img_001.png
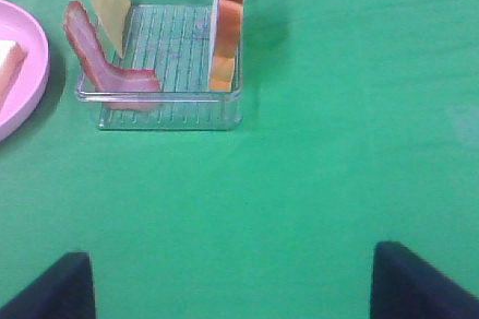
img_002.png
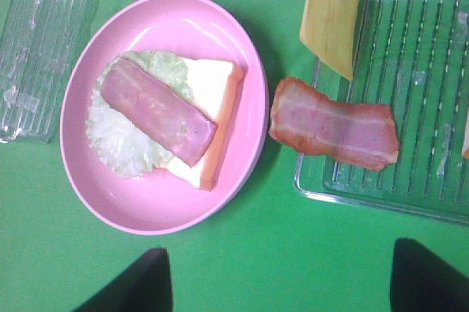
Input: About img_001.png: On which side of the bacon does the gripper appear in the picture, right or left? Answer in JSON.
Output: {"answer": "right"}
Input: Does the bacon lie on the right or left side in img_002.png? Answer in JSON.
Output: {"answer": "right"}
